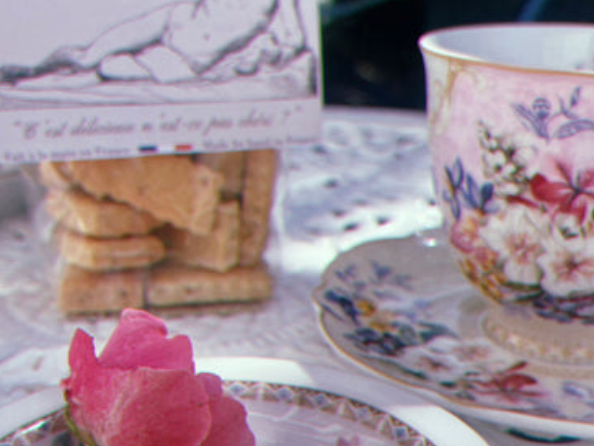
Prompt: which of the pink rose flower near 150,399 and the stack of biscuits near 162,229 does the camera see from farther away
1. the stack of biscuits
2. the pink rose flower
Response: 1

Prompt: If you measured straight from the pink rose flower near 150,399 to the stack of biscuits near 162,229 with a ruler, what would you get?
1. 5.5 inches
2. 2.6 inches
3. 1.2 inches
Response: 1

